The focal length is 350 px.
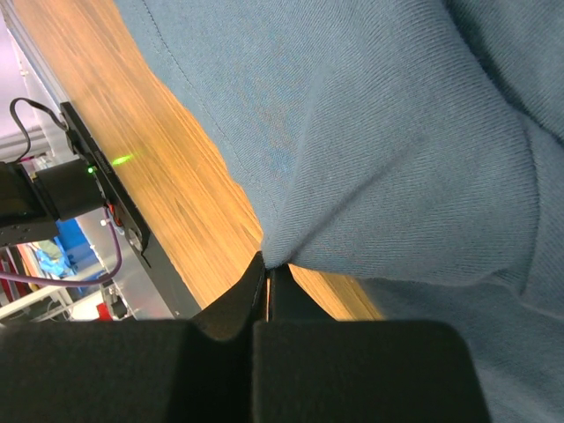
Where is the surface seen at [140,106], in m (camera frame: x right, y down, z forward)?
(-0.098, -0.074, 0.237)

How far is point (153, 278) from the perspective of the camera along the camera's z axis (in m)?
0.439

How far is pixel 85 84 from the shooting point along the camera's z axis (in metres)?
0.314

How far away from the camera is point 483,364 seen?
0.347 ft

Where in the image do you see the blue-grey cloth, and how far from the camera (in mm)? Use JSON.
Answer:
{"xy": [397, 159], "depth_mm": 87}

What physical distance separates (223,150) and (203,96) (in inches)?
0.90

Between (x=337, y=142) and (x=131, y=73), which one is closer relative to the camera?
(x=337, y=142)

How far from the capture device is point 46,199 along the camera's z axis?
1.174ft

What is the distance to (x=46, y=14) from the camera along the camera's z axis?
0.315 m

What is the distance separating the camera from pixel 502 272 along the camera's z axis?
0.085 m

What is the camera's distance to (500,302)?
0.309 ft

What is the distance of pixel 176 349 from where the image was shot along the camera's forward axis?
0.034 metres

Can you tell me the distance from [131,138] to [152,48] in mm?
153

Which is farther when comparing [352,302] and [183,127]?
[183,127]

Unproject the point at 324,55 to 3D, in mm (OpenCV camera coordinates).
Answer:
(11, -42, 92)

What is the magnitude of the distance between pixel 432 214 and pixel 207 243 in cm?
18.9

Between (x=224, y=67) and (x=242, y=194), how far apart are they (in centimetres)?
7.1

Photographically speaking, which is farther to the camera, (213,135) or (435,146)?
(213,135)
